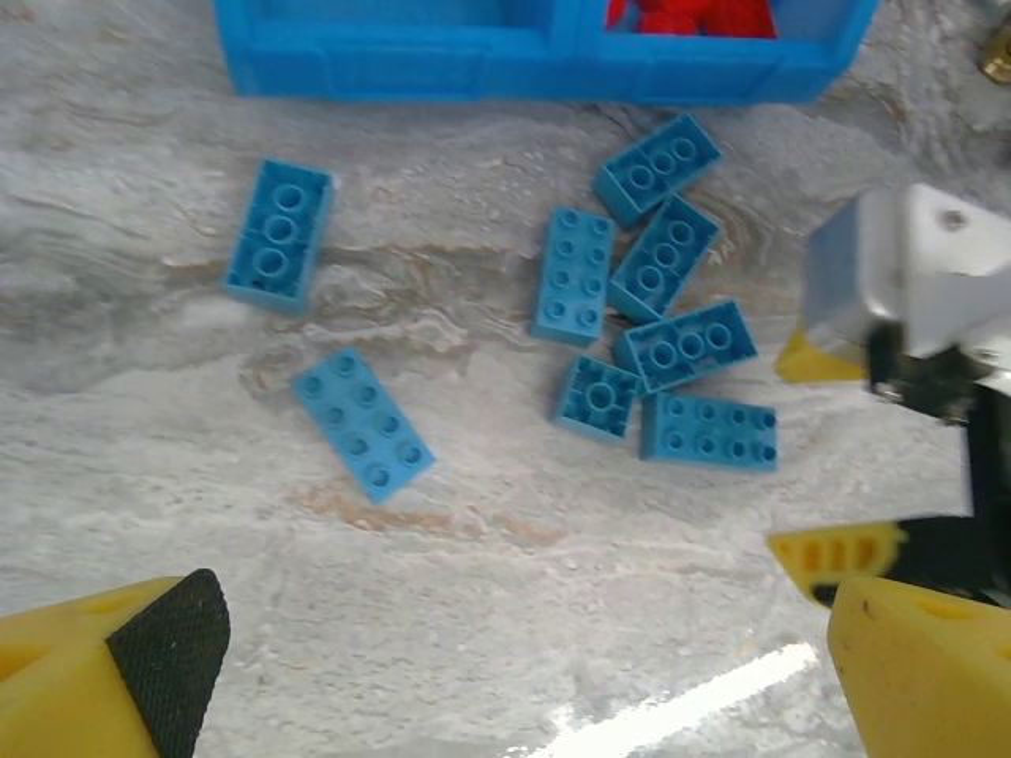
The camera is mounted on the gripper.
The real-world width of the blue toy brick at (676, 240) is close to 3.2cm.
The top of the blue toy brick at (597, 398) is 2.3cm above the countertop.
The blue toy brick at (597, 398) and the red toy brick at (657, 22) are 21.8cm apart.
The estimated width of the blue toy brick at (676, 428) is 3.0cm.
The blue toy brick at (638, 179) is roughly 3.1cm across.
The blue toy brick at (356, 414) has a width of 3.2cm.
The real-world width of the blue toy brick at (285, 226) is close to 3.4cm.
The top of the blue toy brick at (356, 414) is 2.4cm above the countertop.
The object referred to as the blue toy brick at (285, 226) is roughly 6.6cm long.
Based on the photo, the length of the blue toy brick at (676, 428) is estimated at 6.7cm.
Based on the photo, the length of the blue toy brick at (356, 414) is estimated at 6.2cm.
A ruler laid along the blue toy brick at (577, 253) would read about 6.6cm.
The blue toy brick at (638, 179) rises 2.4cm from the countertop.
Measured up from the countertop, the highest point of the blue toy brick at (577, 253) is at 2.3cm.
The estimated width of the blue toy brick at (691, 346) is 3.2cm.
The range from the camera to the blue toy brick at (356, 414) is 26.3cm.
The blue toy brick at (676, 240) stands 2.4cm high.
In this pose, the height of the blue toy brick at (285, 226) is 2.4cm.
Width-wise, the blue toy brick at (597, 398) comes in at 3.3cm.
